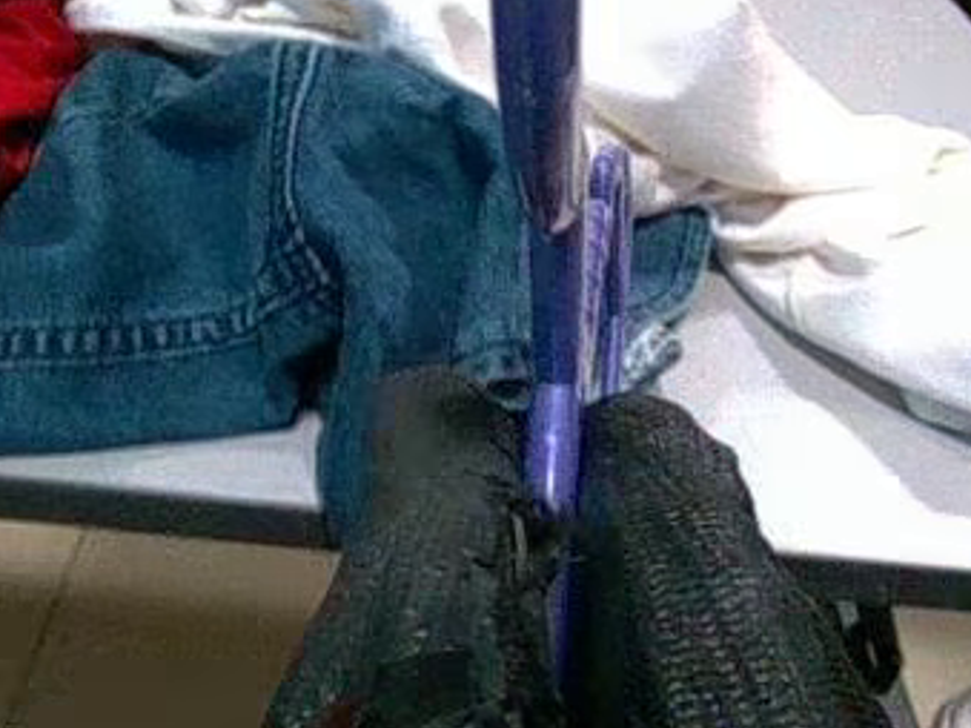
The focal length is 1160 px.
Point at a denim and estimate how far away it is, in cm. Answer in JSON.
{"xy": [273, 224], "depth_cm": 28.5}
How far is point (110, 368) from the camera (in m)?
0.302
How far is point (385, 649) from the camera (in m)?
0.061
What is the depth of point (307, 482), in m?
0.300
